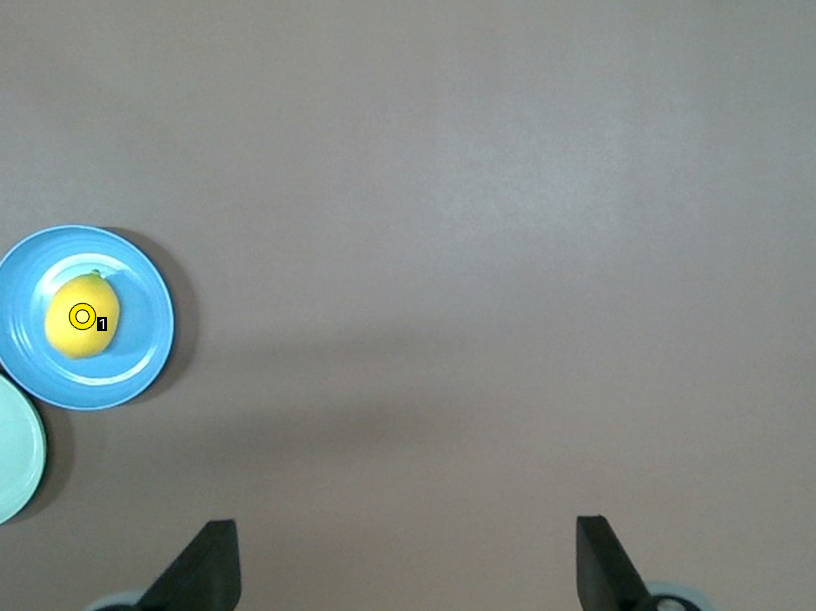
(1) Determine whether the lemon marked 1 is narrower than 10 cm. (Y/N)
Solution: Y.
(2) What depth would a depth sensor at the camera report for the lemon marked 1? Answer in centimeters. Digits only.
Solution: 56.3
